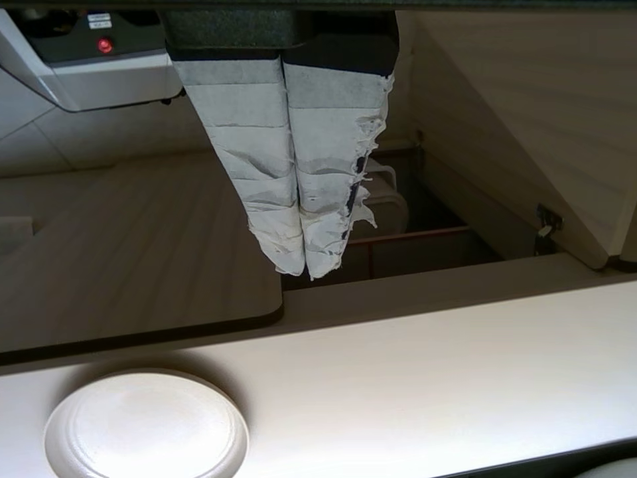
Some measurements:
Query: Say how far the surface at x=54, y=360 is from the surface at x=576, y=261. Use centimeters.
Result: 61.6 centimetres
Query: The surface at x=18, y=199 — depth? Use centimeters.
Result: 102.2 centimetres
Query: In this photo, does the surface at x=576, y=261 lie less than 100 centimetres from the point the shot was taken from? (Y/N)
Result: Y
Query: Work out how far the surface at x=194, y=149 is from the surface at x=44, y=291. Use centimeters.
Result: 74.6 centimetres
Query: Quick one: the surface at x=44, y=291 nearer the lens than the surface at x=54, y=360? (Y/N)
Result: N
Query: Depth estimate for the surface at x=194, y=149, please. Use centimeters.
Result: 125.2 centimetres
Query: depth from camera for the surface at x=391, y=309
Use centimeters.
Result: 46.1 centimetres
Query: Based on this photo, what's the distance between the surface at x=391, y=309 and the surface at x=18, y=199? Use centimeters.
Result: 96.4 centimetres
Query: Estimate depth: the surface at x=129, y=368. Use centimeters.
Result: 45.0 centimetres
